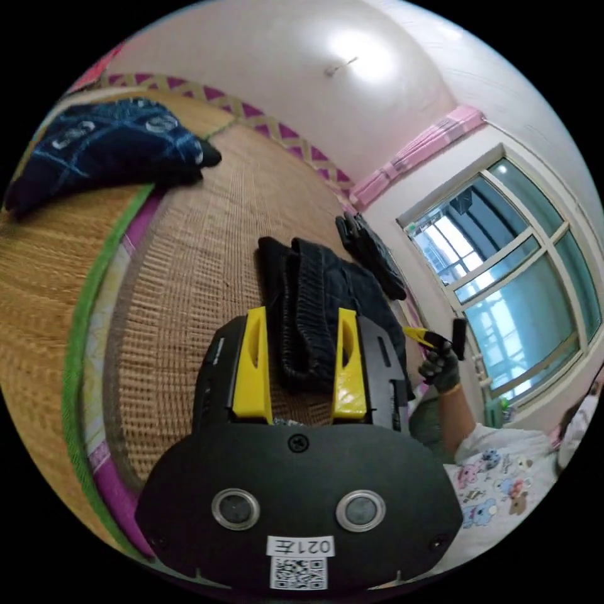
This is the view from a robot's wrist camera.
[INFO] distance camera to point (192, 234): 19.8 centimetres
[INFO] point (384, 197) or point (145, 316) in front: Point (145, 316)
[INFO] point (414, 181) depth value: 130.9 centimetres
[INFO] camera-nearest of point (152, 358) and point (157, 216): Point (152, 358)
